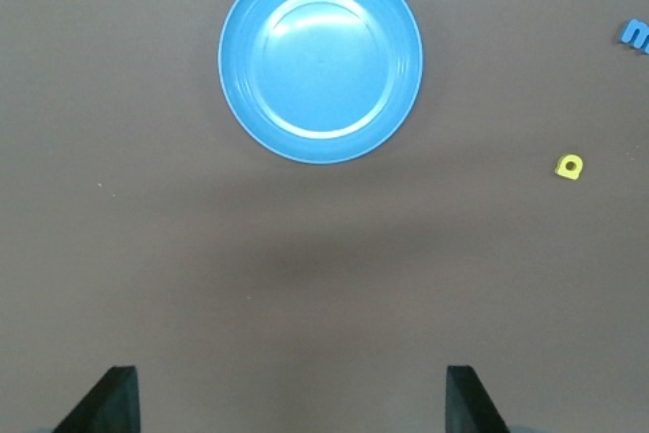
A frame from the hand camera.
Q: my fingertips and the blue plate at (320, 59), less than 57 cm apart?
A: yes
